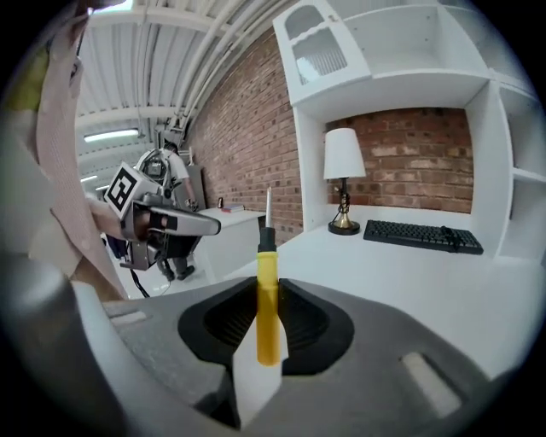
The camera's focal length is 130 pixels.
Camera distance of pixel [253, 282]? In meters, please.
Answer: 0.102m
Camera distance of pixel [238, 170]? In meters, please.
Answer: 1.317m
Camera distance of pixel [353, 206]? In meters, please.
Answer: 0.564m
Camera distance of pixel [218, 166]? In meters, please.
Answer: 1.634m
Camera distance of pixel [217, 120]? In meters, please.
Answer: 1.428m
